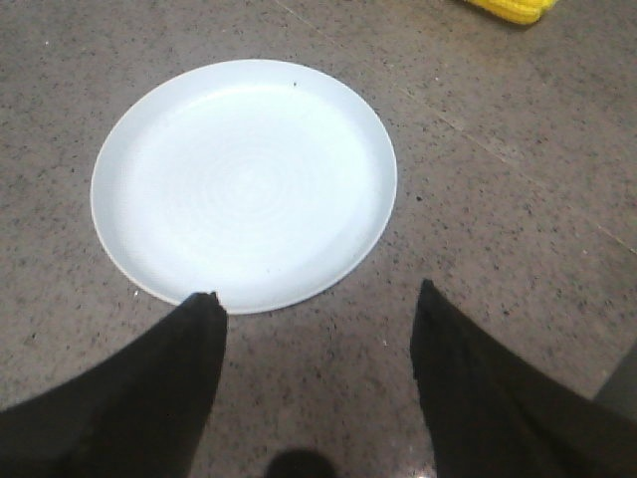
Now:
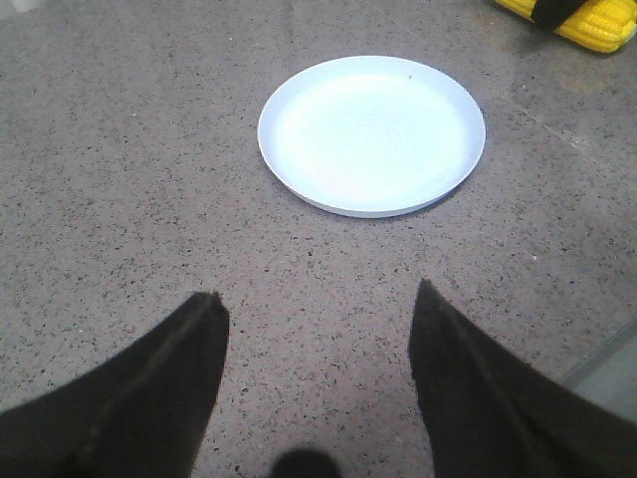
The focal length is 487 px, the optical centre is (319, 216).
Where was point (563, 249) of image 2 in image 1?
[506, 315]
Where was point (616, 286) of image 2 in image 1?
[573, 359]
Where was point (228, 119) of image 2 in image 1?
[53, 175]
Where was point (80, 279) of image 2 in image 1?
out of view
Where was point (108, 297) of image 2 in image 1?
out of view
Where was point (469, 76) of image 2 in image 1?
[369, 70]
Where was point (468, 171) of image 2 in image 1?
[382, 224]
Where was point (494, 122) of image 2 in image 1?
[406, 138]
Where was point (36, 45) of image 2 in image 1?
out of view
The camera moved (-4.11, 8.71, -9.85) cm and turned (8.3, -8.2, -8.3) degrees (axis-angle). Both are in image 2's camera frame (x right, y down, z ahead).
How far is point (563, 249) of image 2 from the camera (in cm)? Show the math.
Match in image 1: (506, 315)
Lens distortion: small
Corrected for the turn = (506, 315) rotated by (-8.3, 8.2, 8.3) degrees = (578, 436)
Disparity in y = 436 - 249 = 187 px
Pixels from centre = 436 - 216 = 220 px
Depth = (focal length × move down - pixels from centre × move ahead) / disparity = (487 × 8.71 - 220 × (-9.85)) / 187 = (4241.77 - (-2167)) / 187 = 6408.77 / 187 = 34.3 cm
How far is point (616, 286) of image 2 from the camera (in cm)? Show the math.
Match in image 1: (573, 359)
Lens distortion: small
Corrected for the turn = (573, 359) rotated by (-8.3, 8.2, 8.3) degrees = (657, 505)
Disparity in y = 505 - 286 = 219 px
Pixels from centre = 505 - 216 = 289 px
Depth = (focal length × move down - pixels from centre × move ahead) / disparity = (487 × 8.71 - 289 × (-9.85)) / 219 = (4241.77 - (-2846.65)) / 219 = 7088.42 / 219 = 32.4 cm
